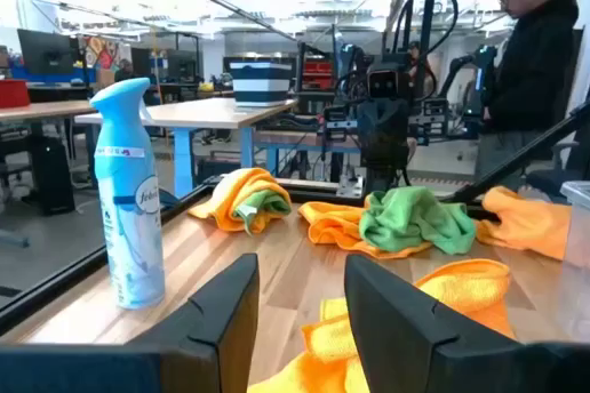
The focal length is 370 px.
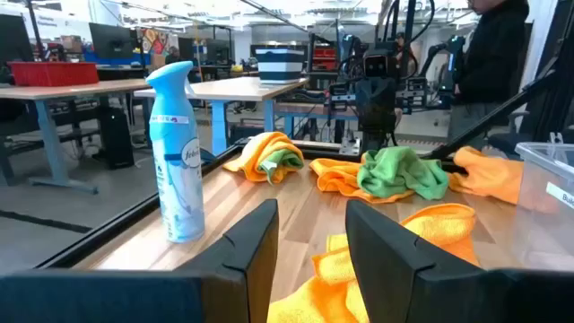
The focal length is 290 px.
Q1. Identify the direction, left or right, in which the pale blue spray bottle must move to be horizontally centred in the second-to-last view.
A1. Right

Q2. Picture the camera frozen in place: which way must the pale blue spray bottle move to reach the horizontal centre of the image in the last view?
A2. Right

